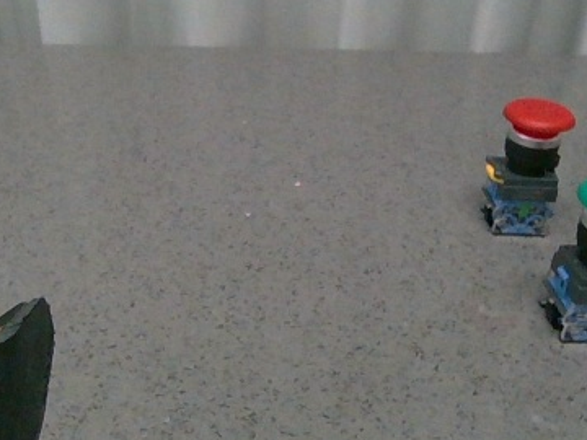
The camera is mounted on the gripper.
Question: If air were blown at the red-capped button located at (538,118) from the outside inward toward the photo's middle, which way would the red-capped button located at (538,118) be pushed, left or right?
Answer: Left

Question: If air were blown at the red-capped button located at (538,118) from the photo's middle outward, which way would the red-capped button located at (538,118) be pushed, left or right?
Answer: Right

